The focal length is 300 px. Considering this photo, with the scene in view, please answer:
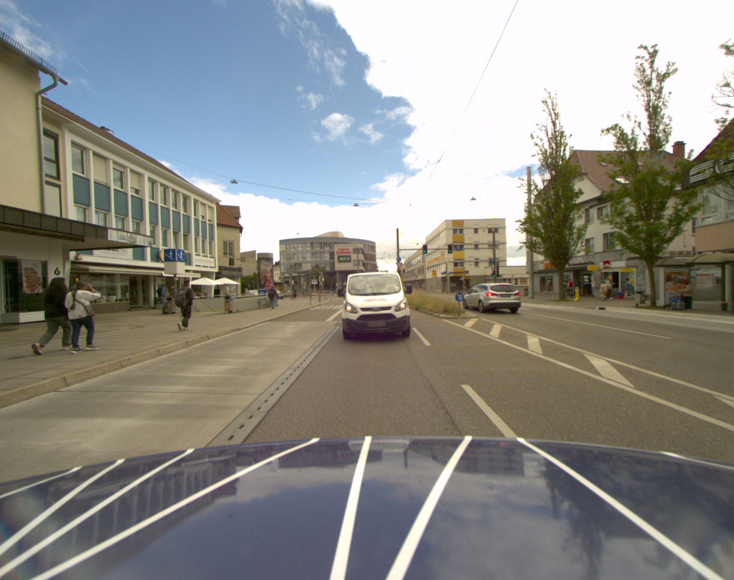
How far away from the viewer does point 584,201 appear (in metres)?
29.2

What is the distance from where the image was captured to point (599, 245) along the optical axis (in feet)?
86.1

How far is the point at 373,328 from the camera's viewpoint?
333 inches

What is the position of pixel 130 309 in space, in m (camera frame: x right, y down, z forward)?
(-15.38, 1.26, 19.41)

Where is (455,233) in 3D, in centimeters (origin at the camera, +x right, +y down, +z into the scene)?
(1971, -1254, 6554)

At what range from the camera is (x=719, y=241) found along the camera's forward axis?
1710cm

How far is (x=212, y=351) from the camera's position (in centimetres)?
778

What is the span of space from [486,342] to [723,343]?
19.5 ft

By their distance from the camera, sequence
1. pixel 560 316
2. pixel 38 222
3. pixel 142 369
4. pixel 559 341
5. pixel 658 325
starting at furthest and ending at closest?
pixel 560 316, pixel 658 325, pixel 38 222, pixel 559 341, pixel 142 369

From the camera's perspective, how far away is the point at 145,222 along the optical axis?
784 inches

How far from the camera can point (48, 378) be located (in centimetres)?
509

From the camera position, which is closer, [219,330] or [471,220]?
[219,330]

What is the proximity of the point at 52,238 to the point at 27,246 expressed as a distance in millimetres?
1452

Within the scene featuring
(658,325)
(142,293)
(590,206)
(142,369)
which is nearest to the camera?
(142,369)

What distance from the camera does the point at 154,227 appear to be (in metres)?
21.2

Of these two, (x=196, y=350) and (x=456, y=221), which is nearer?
(x=196, y=350)

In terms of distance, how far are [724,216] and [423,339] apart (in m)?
21.4

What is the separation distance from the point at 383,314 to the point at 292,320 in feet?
27.4

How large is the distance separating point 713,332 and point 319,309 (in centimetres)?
1907

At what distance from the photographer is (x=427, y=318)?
13.8 meters

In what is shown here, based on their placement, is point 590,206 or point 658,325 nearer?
point 658,325

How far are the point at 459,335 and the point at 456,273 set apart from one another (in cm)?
5405

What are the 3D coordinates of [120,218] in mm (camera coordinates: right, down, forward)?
(-15156, -4377, 18332)
